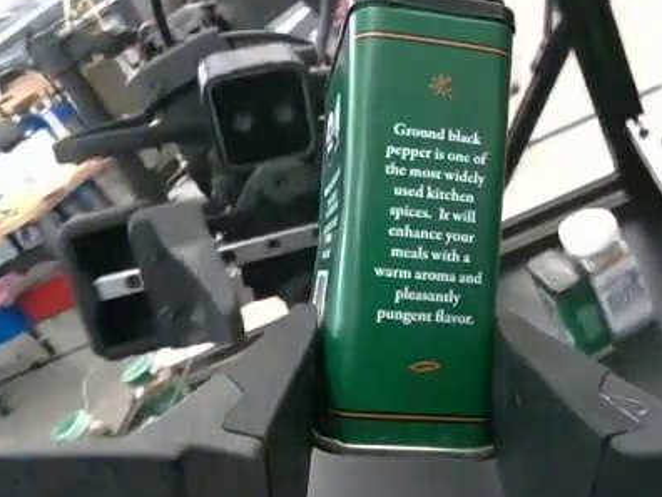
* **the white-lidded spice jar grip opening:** 4.0 centimeters.
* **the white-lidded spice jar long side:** 11.6 centimeters.
